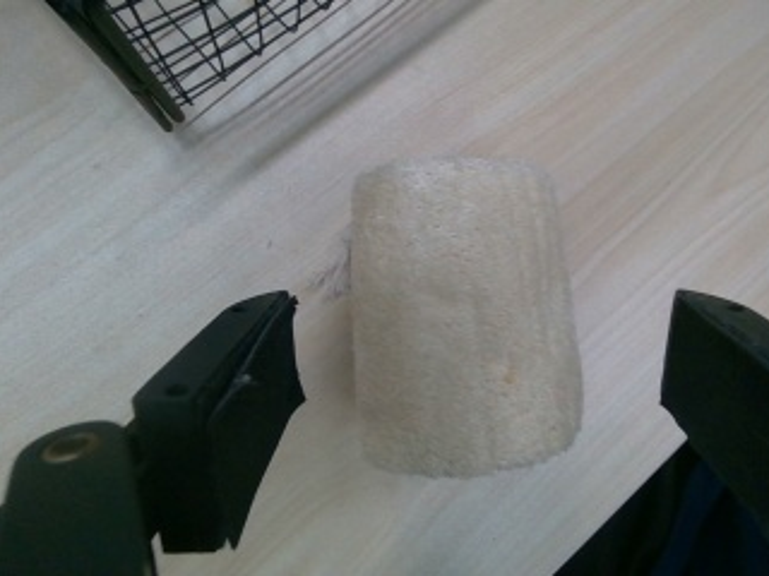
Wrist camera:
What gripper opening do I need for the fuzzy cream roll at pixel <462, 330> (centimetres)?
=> 5.6
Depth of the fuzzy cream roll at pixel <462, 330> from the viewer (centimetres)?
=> 12.5
